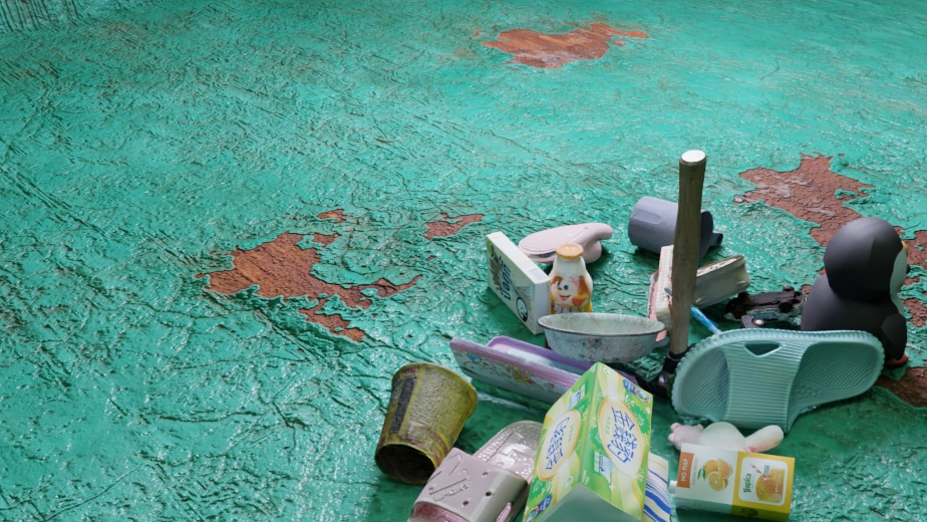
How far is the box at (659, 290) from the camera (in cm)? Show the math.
Edges: (662, 247), (657, 346)
True size across the line of sight ≈ 13.5 cm
Size in pixels = √((662 − 657)² + (346 − 247)²) = 99 px
Focal length ≈ 920 px
Distance = focal length × true size ÷ size in pixels = 920 × 13.5 ÷ 99 = 125.5 cm
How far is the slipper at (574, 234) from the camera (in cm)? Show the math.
Edges: (522, 238), (609, 238)
True size across the line of sight ≈ 12.5 cm
Size in pixels = 609 − 522 = 87 px
Distance = focal length × true size ÷ size in pixels = 920 × 12.5 ÷ 87 = 132.2 cm
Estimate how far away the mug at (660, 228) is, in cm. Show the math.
Edges: (629, 218), (720, 243)
True size across the line of sight ≈ 14.4 cm
Size in pixels = √((720 − 629)² + (243 − 218)²) = 94 px
Distance = focal length × true size ÷ size in pixels = 920 × 14.4 ÷ 94 = 140.9 cm
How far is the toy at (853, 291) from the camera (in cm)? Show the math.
Edges: (884, 220), (884, 367)
True size across the line of sight ≈ 18.3 cm
Size in pixels = 367 − 220 = 147 px
Distance = focal length × true size ÷ size in pixels = 920 × 18.3 ÷ 147 = 114.5 cm
